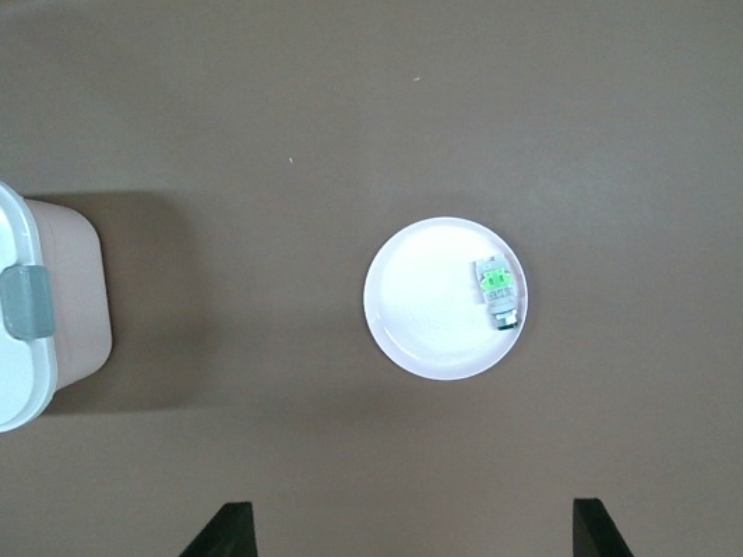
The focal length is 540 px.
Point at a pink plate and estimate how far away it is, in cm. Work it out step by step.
Location: (421, 312)
Edges: (363, 299), (527, 299)
Size in pixels = 527 − 363 = 164 px
Physical size ≈ 18.4 cm
Depth = focal length × physical size ÷ size in pixels = 540 × 18.4 ÷ 164 = 60.6 cm
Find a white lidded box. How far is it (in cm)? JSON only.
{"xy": [20, 380], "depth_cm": 48.0}
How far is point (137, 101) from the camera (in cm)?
59.7
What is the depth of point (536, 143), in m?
0.602
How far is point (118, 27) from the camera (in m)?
0.588
